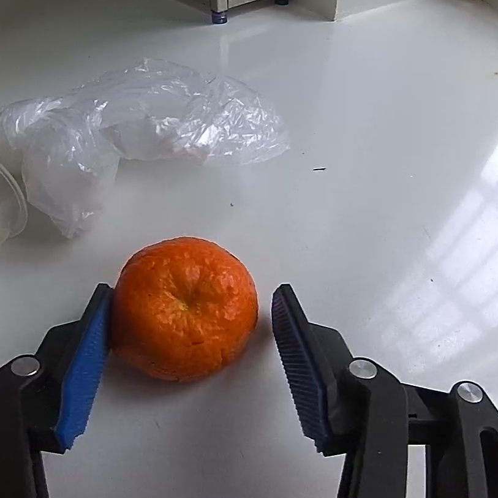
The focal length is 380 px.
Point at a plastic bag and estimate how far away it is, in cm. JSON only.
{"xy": [152, 110], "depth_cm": 12.1}
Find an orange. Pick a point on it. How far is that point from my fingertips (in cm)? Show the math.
Where the fingertips would meet: pixel (196, 312), depth ≈ 12.9 cm
Orange: pixel (185, 304), depth ≈ 10.1 cm
Ahead = object depth − fingertip depth = 10.1 − 12.9 = -2.8 cm
Right of the fingertips ≈ -0.3 cm
Down from the fingertips ≈ -1.0 cm
Distance = √(ahead² + right² + down²) = √((-2.8)² + (-0.3)² + (-1.0)²) = 3.0 cm
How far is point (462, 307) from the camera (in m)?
0.119
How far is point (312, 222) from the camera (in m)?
0.150
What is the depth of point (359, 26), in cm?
26.0
